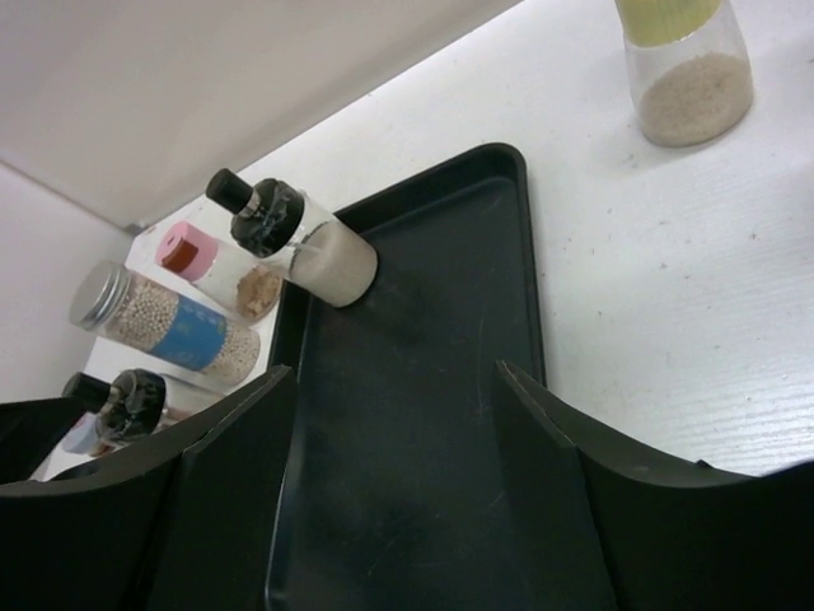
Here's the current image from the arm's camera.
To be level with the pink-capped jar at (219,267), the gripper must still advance 24.4 cm.
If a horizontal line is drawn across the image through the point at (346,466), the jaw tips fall above it.
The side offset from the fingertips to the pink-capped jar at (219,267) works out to 16.7 cm to the left.
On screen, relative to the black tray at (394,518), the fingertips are higher.
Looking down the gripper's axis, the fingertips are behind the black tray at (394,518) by 2.2 cm.
